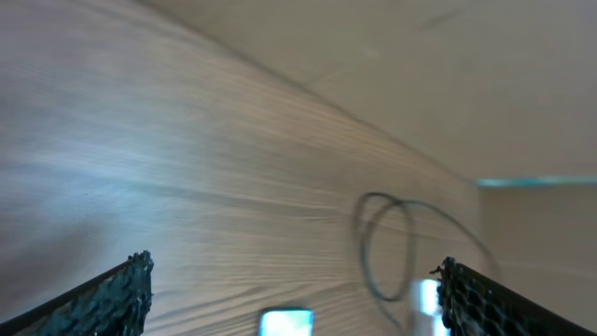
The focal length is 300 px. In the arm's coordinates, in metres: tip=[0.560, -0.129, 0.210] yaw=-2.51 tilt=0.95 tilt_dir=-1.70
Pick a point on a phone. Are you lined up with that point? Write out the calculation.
Phone: pixel (283, 321)
Spot straight below the gripper: (116, 240)
Gap right in the picture ≈ 0.177 m
Gap up in the picture ≈ -0.096 m
Picture right, in the arm's axes = (cos(yaw), sin(yaw)) = (cos(-2.51), sin(-2.51)) = (-0.807, -0.590)
Picture up, in the arm's axes = (-sin(yaw), cos(yaw)) = (0.590, -0.807)
Move = gap right × picture right + gap up × picture up = 0.177 × (-0.807, -0.590) + (-0.096) × (0.590, -0.807) = (-0.199, -0.027) m
Goal = tip + move = (0.560, -0.129) + (-0.199, -0.027) = (0.361, -0.156) m
Length of the move = √((-0.199)² + (-0.027)²) = 0.201 m
Lined up (within 0.02 m)? 0.201 ≥ 0.02, so no
